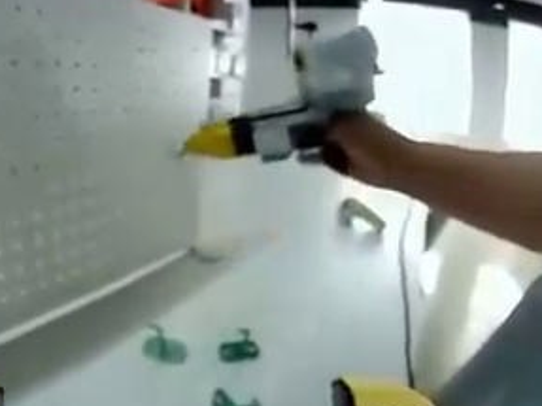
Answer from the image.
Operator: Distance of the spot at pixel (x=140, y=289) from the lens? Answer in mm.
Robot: 500
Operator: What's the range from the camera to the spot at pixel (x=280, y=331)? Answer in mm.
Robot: 453
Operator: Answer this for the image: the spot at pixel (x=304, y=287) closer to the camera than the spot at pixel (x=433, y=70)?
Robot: yes
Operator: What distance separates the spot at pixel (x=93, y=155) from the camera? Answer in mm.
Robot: 411
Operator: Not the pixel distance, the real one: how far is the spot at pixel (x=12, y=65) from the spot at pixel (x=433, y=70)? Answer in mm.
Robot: 5033
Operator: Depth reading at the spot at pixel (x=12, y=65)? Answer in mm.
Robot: 288
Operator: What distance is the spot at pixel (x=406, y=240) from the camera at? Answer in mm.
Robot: 832
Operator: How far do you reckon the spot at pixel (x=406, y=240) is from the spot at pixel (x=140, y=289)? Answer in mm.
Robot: 574
